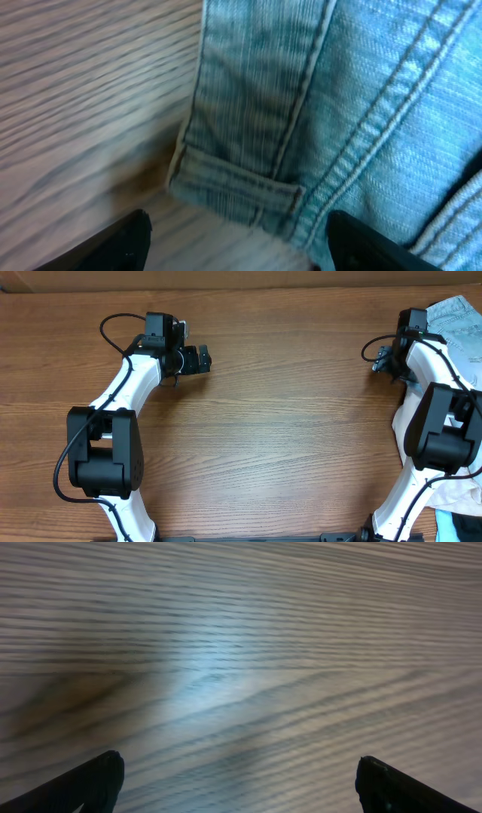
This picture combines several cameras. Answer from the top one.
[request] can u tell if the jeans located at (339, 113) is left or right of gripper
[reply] right
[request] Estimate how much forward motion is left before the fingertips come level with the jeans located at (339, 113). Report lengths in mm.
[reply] around 35 mm
